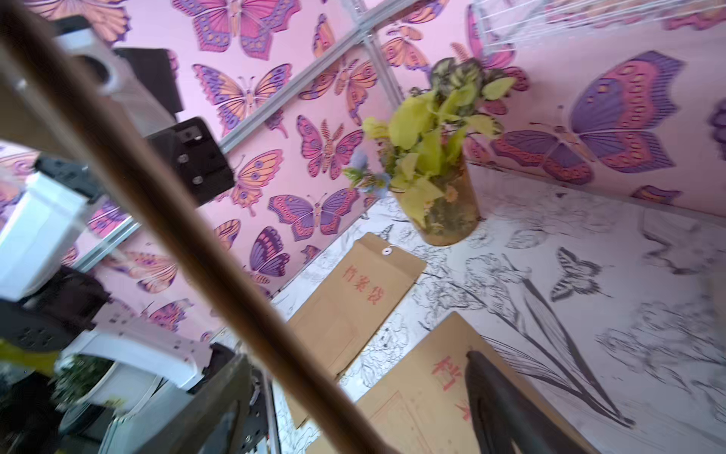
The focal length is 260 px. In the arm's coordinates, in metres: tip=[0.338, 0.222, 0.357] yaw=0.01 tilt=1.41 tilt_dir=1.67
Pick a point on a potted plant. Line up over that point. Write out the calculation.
Potted plant: pixel (429, 147)
Going straight down, the gripper lands: below the picture
Error right in the picture ≈ 0.072 m
Error up in the picture ≈ 0.402 m
Picture right, in the arm's axes = (cos(yaw), sin(yaw)) = (cos(0.01), sin(0.01)) = (1.000, 0.010)
Picture up, in the arm's axes = (-sin(yaw), cos(yaw)) = (-0.010, 1.000)
Move = error right × picture right + error up × picture up = 0.072 × (1.000, 0.010) + 0.402 × (-0.010, 1.000) = (0.068, 0.403) m
New position = tip + move = (0.338, 0.222) + (0.068, 0.403) = (0.406, 0.625) m
Distance to move = √(0.068² + 0.403²) = 0.409 m
Lined up before moving (within 0.02 m)? 0.409 ≥ 0.02, so no
